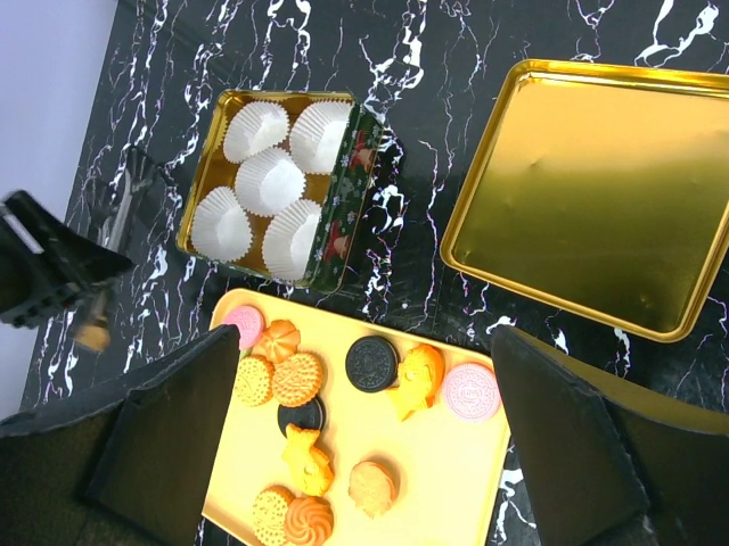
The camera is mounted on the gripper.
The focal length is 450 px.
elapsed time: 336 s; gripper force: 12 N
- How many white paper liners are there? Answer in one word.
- Five
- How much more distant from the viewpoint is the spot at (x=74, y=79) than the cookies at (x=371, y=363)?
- 0.316 meters.
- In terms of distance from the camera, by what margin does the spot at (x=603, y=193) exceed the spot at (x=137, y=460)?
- 0.229 meters.
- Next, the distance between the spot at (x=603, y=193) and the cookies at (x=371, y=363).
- 0.215 meters.
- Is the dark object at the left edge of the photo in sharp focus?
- No, it looks blurry.
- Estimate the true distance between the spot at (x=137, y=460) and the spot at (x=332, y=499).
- 0.328 meters.
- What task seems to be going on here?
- Packing cookies into a box
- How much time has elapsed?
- 336 s
